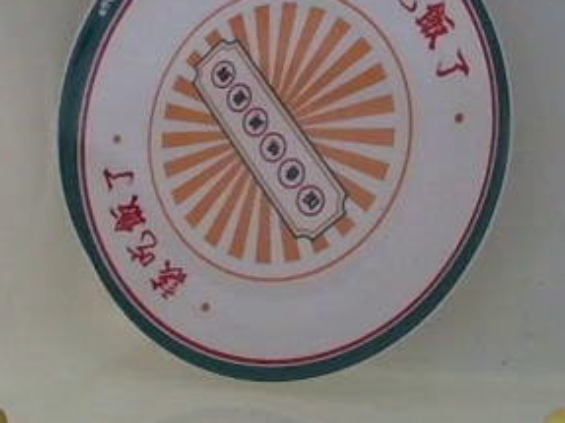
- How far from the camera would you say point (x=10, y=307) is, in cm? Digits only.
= 30.0
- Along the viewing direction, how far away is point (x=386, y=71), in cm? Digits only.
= 26.7
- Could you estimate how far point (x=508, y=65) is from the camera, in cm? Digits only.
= 28.2
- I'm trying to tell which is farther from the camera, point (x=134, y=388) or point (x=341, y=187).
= point (x=134, y=388)
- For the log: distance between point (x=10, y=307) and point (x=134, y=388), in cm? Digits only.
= 6.7
